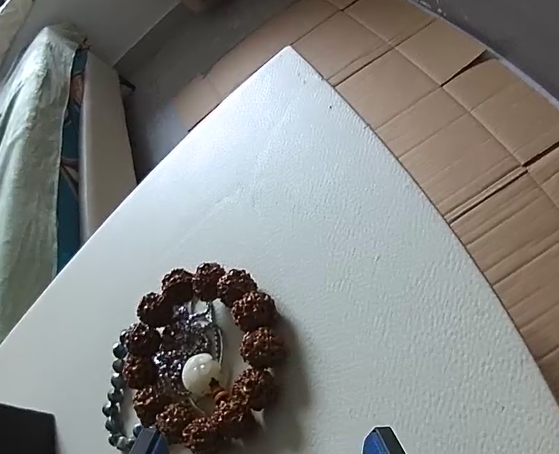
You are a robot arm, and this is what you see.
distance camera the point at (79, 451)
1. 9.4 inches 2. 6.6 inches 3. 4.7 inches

1. 9.4 inches

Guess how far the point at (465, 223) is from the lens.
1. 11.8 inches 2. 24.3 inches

2. 24.3 inches

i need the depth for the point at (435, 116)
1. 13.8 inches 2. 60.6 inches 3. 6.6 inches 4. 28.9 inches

4. 28.9 inches

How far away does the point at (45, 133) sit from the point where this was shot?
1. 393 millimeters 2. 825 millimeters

2. 825 millimeters

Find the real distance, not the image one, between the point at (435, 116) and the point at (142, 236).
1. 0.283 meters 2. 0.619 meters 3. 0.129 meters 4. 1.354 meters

2. 0.619 meters

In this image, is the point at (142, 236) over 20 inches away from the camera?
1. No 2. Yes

1. No

